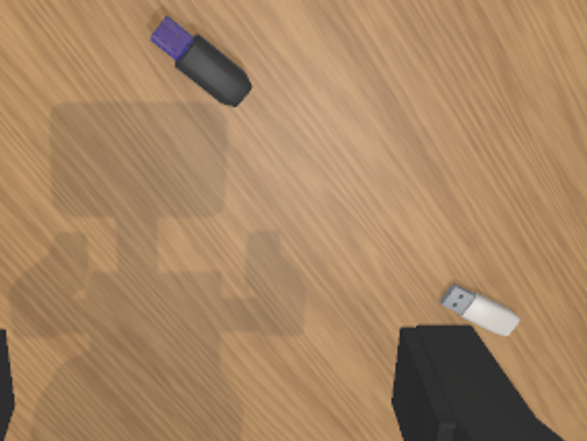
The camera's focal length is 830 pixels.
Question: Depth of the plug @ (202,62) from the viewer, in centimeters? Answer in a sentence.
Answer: The distance from the camera to the plug @ (202,62) is 35.4 cm.

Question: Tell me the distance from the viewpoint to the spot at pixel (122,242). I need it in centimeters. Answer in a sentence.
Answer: The spot at pixel (122,242) lies at roughly 39.8 cm from the camera.

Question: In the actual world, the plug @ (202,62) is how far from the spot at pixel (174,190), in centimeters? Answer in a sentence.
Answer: The distance separating the plug @ (202,62) and the spot at pixel (174,190) is roughly 6.7 cm.

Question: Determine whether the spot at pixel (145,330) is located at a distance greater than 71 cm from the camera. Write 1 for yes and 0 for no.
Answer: 0

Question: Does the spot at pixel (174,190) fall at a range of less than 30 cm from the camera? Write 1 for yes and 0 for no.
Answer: 0

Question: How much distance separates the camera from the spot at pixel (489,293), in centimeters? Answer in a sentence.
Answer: Looking through the camera, the spot at pixel (489,293) is about 43.4 cm away.

